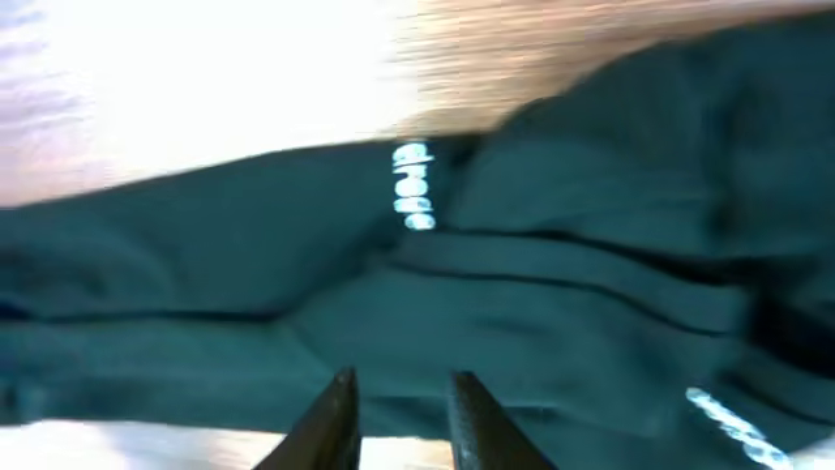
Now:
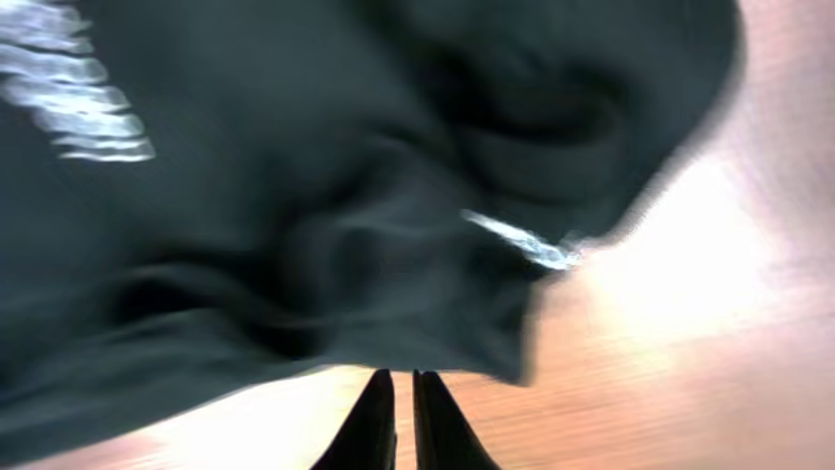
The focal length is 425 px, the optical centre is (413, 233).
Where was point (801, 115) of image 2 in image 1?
out of view
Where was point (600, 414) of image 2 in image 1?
out of view
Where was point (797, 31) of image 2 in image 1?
out of view
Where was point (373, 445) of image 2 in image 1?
on the gripper
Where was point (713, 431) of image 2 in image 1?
out of view
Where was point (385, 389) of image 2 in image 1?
on the gripper
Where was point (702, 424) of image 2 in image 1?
out of view
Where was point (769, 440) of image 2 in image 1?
out of view
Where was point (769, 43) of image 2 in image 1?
out of view
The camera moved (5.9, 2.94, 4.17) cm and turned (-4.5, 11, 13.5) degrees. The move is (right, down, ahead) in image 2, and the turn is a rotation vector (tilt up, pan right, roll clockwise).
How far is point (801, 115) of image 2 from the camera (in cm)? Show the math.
Match in image 1: out of view, so can't triangulate
Depth by eye: about 15.8 cm
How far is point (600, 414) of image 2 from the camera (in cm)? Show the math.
Match in image 1: out of view, so can't triangulate
Depth by eye: about 24.0 cm
